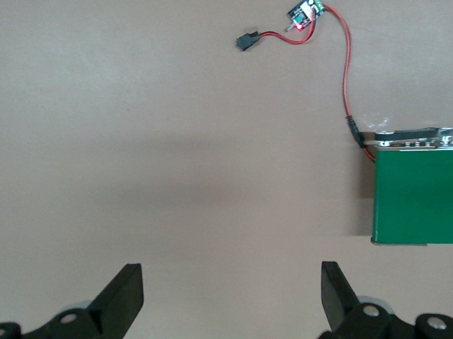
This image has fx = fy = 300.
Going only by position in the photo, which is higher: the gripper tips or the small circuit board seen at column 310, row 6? The small circuit board seen at column 310, row 6 is higher in the photo.
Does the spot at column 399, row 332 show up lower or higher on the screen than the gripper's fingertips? The spot at column 399, row 332 is lower in the picture.
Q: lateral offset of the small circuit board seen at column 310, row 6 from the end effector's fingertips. Close to 10cm to the right.
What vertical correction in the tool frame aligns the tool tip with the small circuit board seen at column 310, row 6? Roughly 26cm up.
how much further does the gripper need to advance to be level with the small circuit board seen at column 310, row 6 It's 33cm.
